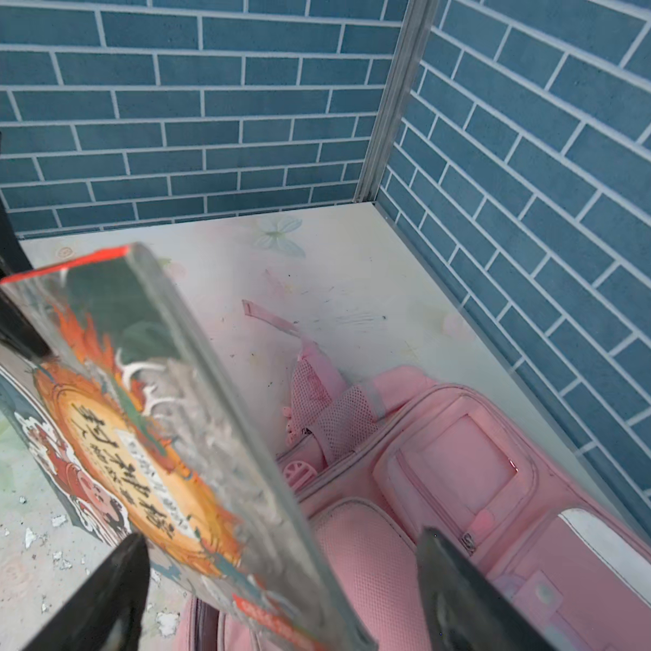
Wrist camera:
* **the soft pink fabric backpack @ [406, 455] lateral side vs the fingertips:** Right.
* **fingertips to the soft pink fabric backpack along approach axis:** 21.0 cm.
